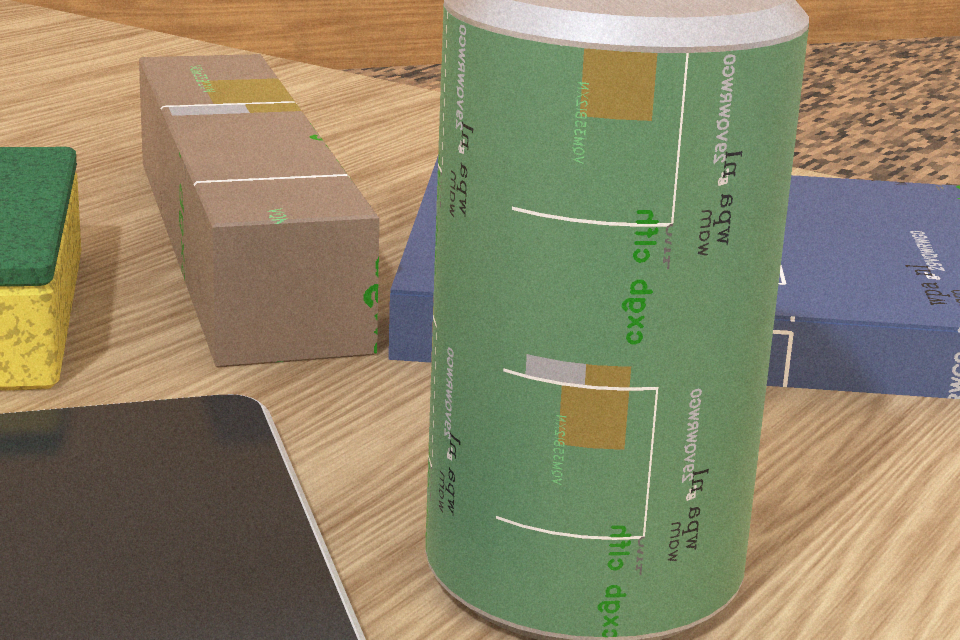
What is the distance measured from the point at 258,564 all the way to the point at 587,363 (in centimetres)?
8.2

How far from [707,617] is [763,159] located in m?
0.092

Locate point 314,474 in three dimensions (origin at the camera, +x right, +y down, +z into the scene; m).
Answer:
(-0.038, 0.035, 0.378)

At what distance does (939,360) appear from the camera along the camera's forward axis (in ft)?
1.405

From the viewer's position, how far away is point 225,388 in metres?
0.419

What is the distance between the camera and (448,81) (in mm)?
295

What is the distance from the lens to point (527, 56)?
0.275m

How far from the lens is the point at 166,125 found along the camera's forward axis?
1.650 ft

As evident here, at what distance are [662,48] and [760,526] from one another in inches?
5.30

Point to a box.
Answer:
[258, 213]

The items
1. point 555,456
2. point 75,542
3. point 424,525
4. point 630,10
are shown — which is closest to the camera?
point 630,10

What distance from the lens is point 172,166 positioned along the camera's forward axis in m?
0.495

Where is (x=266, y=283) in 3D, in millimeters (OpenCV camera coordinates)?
(-55, -9, 425)

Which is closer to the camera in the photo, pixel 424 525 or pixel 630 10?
pixel 630 10

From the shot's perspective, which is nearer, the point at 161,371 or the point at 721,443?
the point at 721,443

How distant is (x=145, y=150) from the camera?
0.575 m

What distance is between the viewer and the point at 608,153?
276 millimetres

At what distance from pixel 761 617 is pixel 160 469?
0.434 ft
